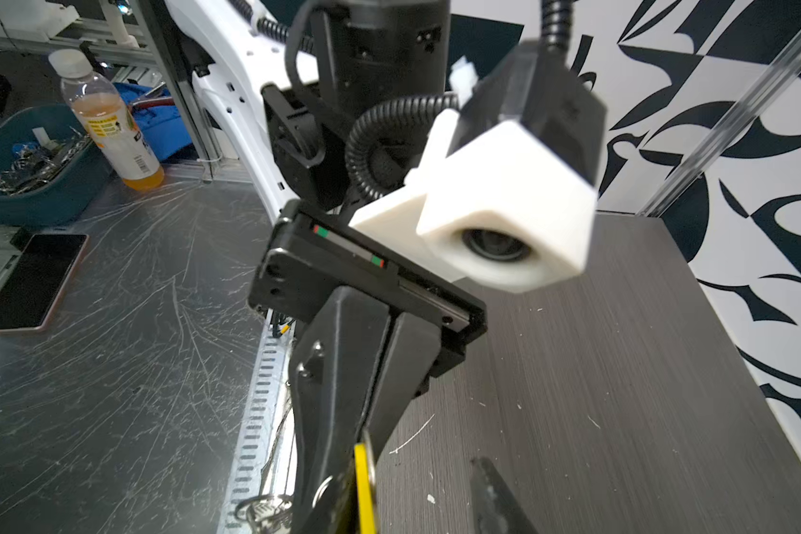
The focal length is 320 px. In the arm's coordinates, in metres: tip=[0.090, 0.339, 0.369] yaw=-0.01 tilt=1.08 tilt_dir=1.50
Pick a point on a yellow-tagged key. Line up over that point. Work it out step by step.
Yellow-tagged key: at (366, 508)
Where the gripper would land: (381, 515)
Offset right in the picture: about -0.013 m
Offset up in the picture: about -0.009 m, after correcting for the viewing angle (in raw pixels, the point is above the landing spot)
Picture right, in the arm's axes = (cos(yaw), sin(yaw)) = (cos(-0.01), sin(-0.01)) = (1.000, -0.010)
Picture up, in the arm's axes = (-sin(yaw), cos(yaw)) = (0.010, 1.000)
Move = offset right * picture right + offset up * picture up = -0.013 * (1.000, -0.010) + (-0.009) * (0.010, 1.000) = (-0.013, -0.009) m
New position = tip + move = (0.090, 0.339) + (-0.013, -0.009) = (0.077, 0.330) m
Distance to move = sqrt((-0.013)^2 + (-0.009)^2) = 0.016 m
Lined up before the move (within 0.02 m)? 0.016 < 0.02, so yes
